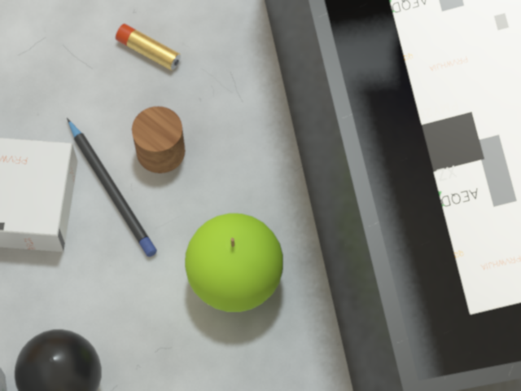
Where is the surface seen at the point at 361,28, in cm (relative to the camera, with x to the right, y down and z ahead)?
(7.6, -12.6, 103.2)

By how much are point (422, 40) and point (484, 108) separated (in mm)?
57

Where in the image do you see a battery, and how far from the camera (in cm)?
(147, 46), 101.5 cm

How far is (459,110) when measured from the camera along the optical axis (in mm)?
809

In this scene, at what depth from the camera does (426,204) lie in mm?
972

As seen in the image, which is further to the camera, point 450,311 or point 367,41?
point 367,41

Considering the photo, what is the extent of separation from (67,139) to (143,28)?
0.108 meters

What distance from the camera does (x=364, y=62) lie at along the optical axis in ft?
3.345

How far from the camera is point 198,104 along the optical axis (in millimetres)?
1010

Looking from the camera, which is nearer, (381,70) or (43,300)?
(43,300)

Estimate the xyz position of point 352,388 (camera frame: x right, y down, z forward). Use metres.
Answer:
(0.062, 0.129, 0.918)

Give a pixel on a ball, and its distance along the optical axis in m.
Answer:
(58, 363), 0.871 m

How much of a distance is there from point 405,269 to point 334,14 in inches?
8.32

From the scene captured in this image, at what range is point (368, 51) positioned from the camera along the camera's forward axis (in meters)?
1.023

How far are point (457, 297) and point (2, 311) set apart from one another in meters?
0.313

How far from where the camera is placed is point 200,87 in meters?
1.016

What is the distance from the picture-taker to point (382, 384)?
2.522 ft

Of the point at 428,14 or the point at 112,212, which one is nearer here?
the point at 428,14

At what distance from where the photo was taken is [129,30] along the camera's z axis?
1.020 metres
